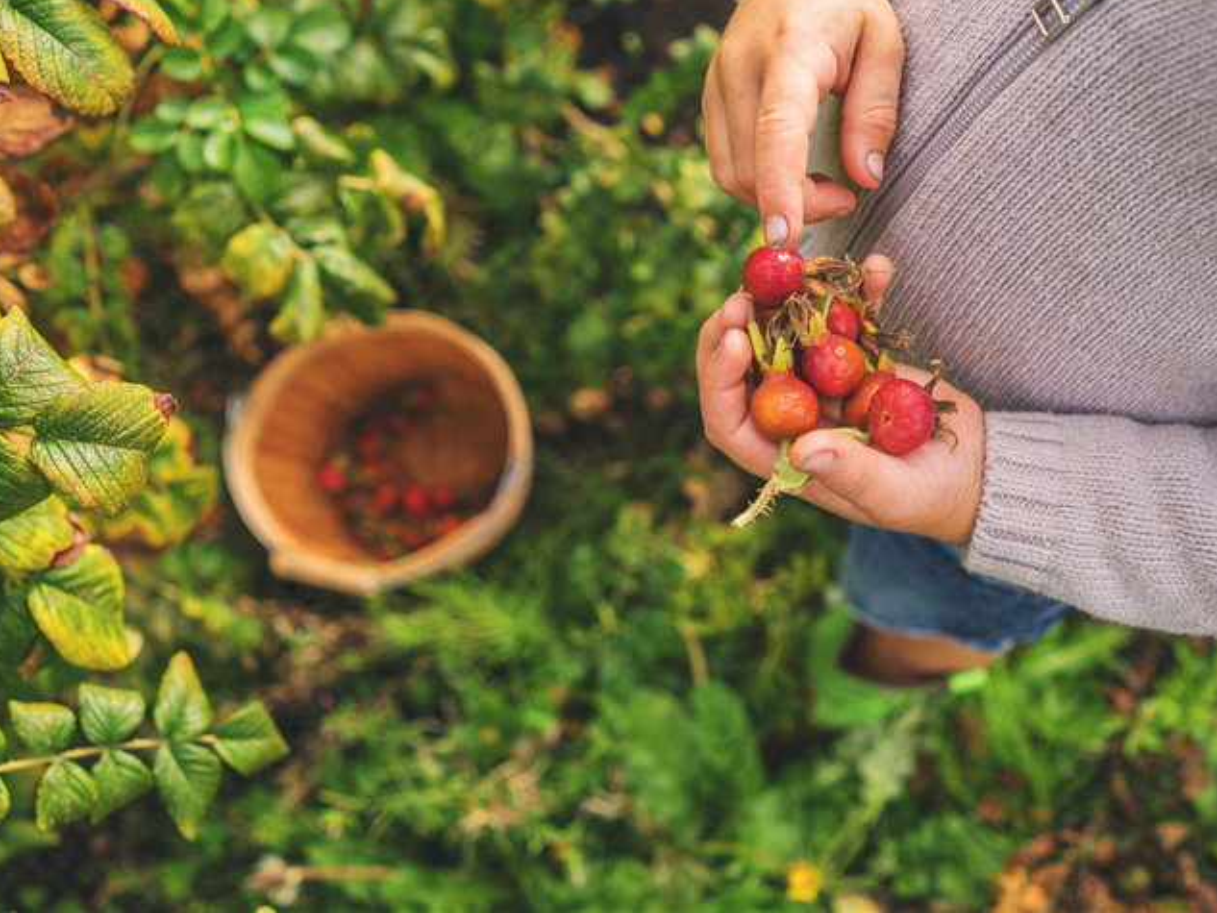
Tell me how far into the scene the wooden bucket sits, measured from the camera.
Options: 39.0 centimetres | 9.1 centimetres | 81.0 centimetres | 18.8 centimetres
81.0 centimetres
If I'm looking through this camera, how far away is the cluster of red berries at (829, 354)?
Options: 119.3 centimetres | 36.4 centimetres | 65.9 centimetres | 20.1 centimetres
36.4 centimetres
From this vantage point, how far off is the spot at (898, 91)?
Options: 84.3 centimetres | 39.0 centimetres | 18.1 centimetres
39.0 centimetres
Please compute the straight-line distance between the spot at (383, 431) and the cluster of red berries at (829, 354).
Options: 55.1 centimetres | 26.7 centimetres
55.1 centimetres
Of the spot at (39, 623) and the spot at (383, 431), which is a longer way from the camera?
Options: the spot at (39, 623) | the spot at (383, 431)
the spot at (383, 431)
